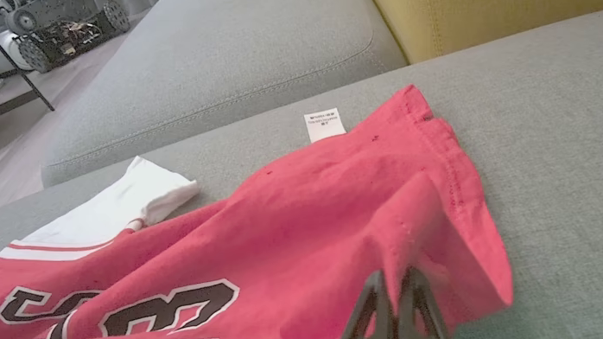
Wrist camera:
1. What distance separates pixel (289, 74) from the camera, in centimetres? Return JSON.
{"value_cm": 61.3}
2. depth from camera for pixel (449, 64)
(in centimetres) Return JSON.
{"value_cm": 38.5}
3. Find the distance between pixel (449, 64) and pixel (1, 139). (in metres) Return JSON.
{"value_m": 2.390}
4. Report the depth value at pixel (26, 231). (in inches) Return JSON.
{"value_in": 16.0}
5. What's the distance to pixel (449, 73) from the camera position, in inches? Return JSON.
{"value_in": 14.4}
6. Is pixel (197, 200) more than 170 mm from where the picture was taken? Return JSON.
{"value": true}
